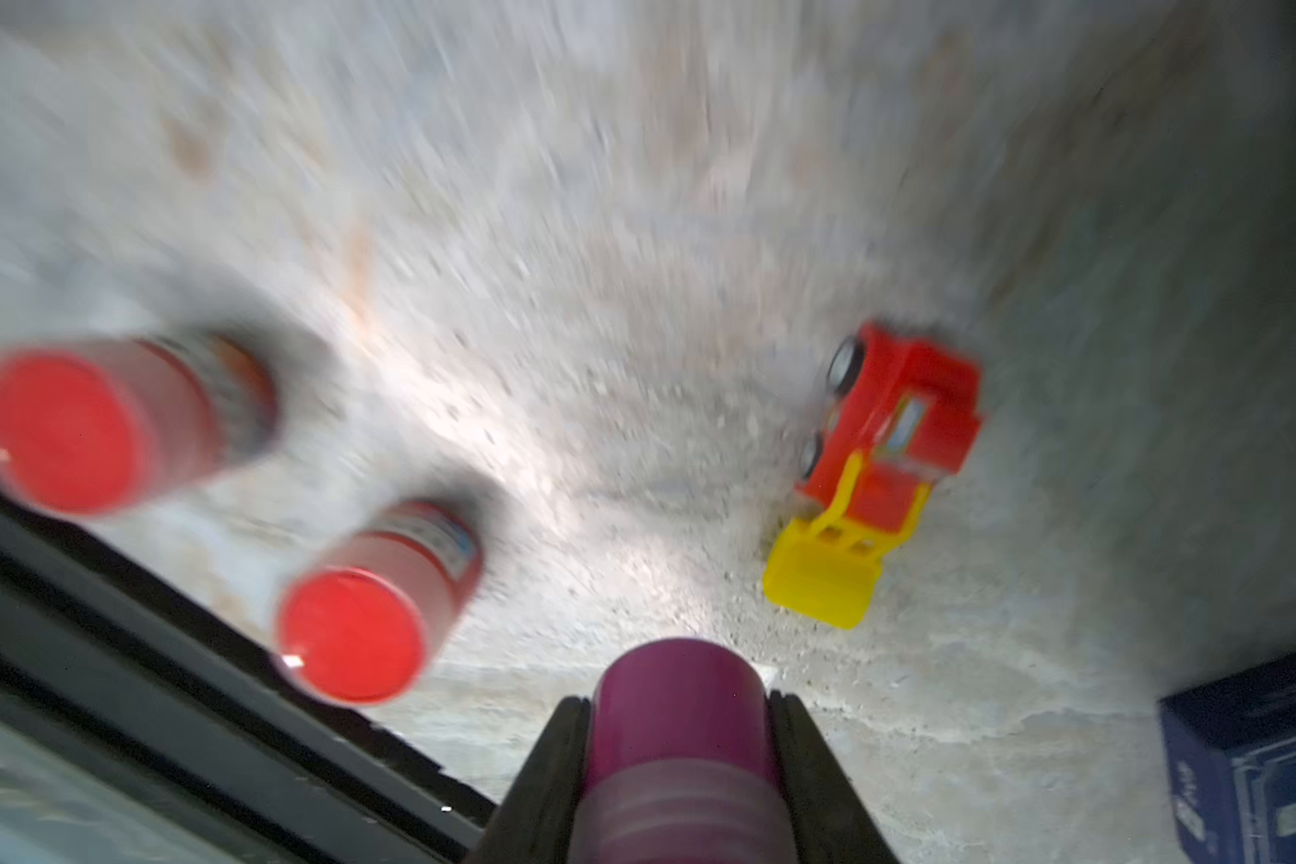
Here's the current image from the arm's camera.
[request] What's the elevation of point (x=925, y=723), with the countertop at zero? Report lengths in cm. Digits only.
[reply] 0.0
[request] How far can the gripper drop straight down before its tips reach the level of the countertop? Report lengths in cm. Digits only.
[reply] 5.0
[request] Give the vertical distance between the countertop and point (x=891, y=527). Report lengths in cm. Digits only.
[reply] 2.3
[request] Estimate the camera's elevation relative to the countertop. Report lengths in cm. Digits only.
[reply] 12.8
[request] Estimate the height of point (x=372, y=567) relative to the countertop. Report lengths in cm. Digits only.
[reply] 3.0
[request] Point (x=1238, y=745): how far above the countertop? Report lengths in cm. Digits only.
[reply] 1.9
